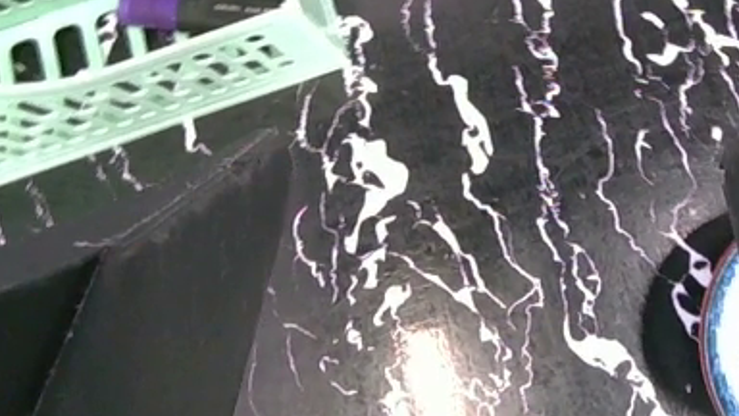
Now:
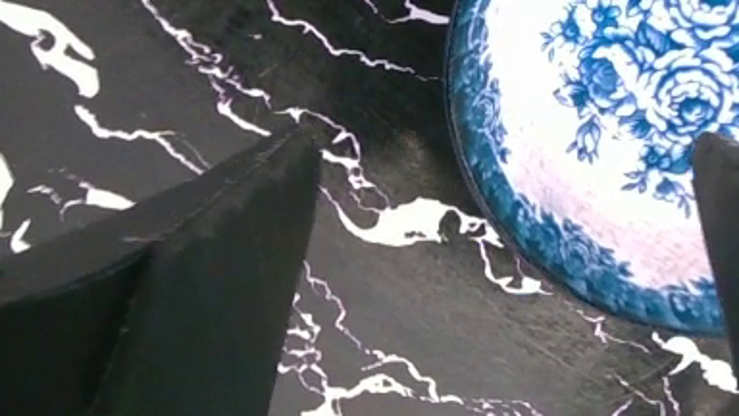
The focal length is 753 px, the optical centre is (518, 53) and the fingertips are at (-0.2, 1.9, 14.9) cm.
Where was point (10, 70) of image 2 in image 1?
[443, 136]
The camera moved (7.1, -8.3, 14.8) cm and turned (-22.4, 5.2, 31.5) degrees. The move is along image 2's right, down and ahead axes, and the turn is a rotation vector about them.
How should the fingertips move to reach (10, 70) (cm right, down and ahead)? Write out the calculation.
In image 1: (443, 136)
Lens distortion: small
Corrected for the turn = (443, 136) rotated by (22.4, -5.2, -31.5) degrees = (348, -102)
Parallax in x = 348 - 10 = 338 px
Pixels from centre = 348 - 518 = -170 px
Depth = (focal length × move right - pixels from centre × move ahead) / parallax = (753 × 7.1 - (-170) × 14.8) / 338 = (5346.3 - (-2516)) / 338 = 7862.3 / 338 = 23.3 cm
Right of the camera ≈ -15.9 cm
Down from the camera ≈ 0.5 cm
From the fingertips = (right, down, depth) - fingertips = (-15.9, 0.5, 23.3) - (-0.2, 1.9, 14.9) = (-15.7, -1.4, 8.4) cm
Between the fingers? no
